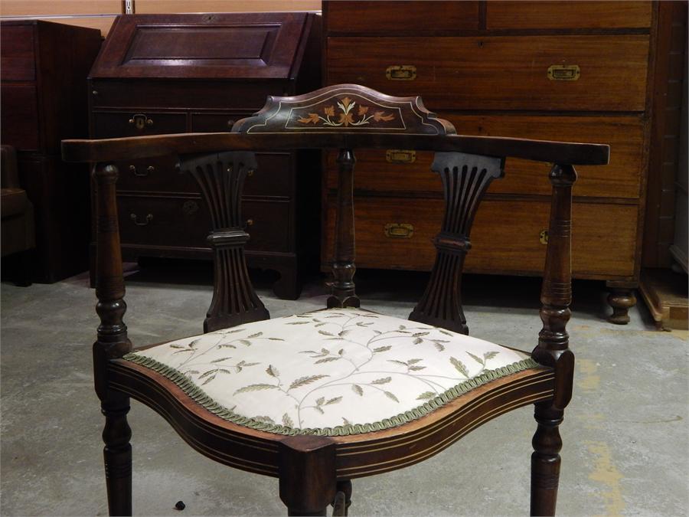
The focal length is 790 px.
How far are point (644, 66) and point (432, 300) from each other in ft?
5.72

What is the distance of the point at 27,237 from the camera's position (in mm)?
3328

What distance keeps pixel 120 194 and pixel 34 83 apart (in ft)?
1.92

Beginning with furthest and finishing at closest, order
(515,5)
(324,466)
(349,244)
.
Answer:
(515,5) > (349,244) > (324,466)

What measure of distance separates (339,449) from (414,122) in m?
0.72

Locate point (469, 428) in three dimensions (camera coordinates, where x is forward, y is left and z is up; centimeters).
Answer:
(111, -18, -24)

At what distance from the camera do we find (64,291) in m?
3.32

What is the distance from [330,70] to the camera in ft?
9.73

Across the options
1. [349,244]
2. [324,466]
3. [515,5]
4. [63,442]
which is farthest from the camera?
[515,5]

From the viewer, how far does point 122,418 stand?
1.26m

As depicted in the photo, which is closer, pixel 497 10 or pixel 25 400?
pixel 25 400

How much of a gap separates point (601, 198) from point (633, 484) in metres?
1.40

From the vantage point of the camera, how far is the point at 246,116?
3.10 m

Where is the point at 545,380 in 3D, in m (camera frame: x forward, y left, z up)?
(1.20, -0.31, -0.18)

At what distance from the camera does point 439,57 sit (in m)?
2.88

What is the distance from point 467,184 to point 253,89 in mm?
1882

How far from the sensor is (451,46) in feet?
9.39

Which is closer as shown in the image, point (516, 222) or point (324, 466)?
point (324, 466)

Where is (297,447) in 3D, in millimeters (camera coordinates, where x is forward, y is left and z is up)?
(919, 55, -221)

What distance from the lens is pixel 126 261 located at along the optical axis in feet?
11.3

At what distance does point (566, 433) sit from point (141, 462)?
102cm

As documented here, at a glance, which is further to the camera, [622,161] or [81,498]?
[622,161]

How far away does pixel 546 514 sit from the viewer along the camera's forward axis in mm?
1251
